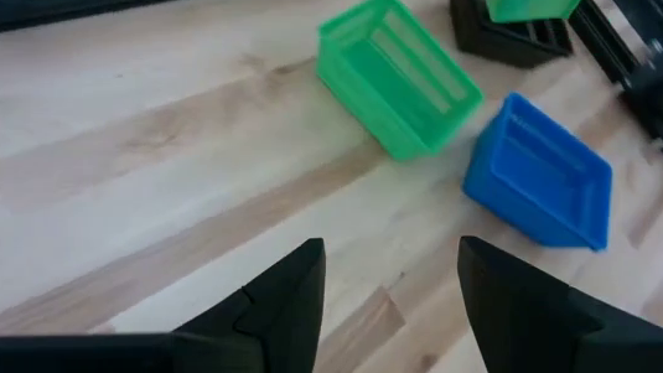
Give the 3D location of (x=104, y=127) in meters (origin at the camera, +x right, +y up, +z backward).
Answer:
(-0.171, 0.045, -0.312)

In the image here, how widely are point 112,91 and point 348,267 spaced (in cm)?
23.7

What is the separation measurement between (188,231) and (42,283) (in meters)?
0.093

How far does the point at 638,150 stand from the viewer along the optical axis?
1.950ft

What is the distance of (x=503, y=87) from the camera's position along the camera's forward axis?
1.693 ft

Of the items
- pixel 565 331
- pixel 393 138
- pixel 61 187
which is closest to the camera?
pixel 565 331

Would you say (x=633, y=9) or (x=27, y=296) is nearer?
(x=27, y=296)

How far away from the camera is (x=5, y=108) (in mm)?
291

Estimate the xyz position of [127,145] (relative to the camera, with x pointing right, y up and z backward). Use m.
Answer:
(-0.155, 0.031, -0.313)

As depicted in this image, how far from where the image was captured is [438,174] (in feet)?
1.379

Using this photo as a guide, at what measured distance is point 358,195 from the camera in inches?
14.75

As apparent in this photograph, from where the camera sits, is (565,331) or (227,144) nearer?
(565,331)

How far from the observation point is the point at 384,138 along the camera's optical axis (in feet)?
1.284

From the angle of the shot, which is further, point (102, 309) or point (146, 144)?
point (146, 144)

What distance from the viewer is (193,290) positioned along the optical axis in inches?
11.63

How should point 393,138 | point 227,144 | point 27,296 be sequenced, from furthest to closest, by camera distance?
point 393,138, point 227,144, point 27,296

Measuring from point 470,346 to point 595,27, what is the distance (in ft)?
1.951

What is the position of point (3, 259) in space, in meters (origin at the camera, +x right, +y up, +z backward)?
(-0.206, -0.046, -0.262)

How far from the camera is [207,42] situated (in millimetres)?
370

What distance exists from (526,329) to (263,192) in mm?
286

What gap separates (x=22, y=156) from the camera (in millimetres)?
285

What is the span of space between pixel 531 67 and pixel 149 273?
0.521 m

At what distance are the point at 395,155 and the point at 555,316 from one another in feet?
1.119
